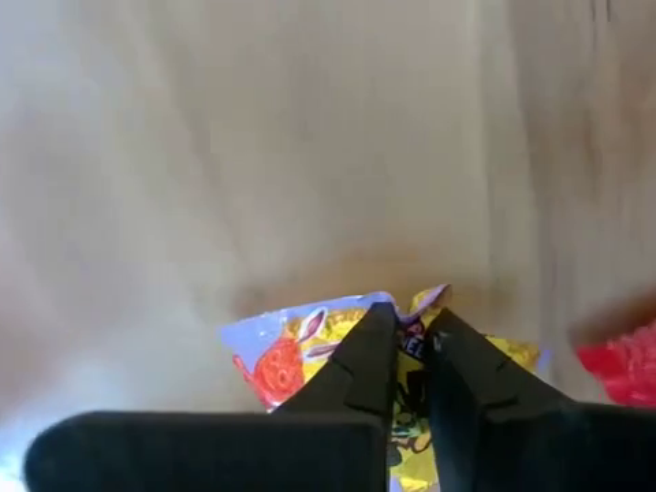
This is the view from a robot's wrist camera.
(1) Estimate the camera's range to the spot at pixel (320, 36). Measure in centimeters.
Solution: 9.8 centimeters.
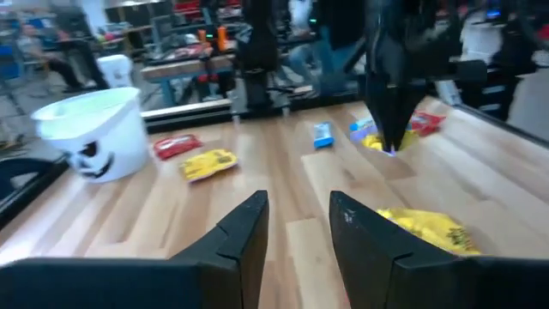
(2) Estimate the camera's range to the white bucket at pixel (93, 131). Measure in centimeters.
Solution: 38.6 centimeters.
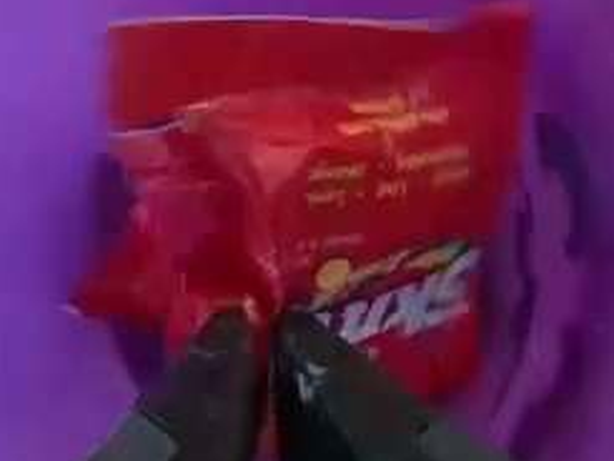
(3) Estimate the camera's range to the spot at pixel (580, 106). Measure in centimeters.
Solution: 14.2 centimeters.
